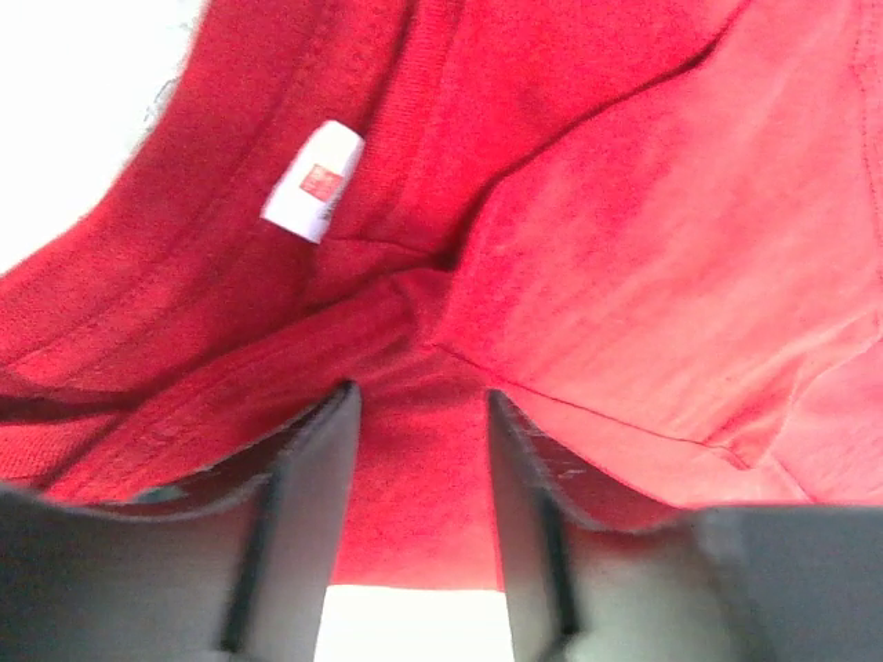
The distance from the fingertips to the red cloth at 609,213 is 0.072m.
